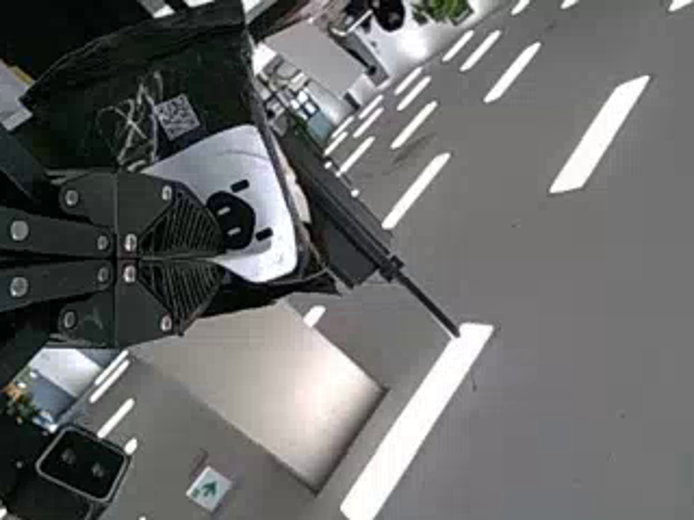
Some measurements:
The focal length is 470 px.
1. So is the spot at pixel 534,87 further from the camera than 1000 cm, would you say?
No
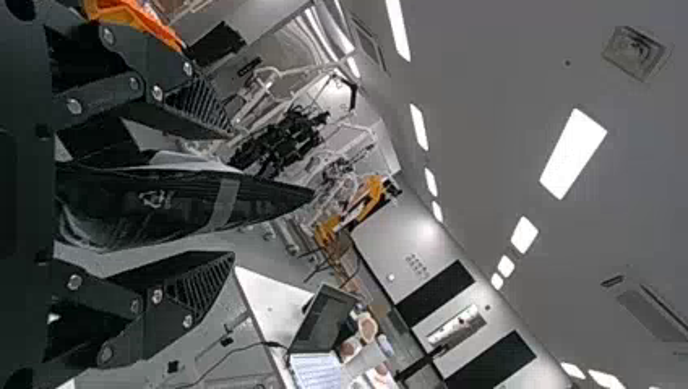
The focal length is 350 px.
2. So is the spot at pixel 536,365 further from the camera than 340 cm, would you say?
Yes
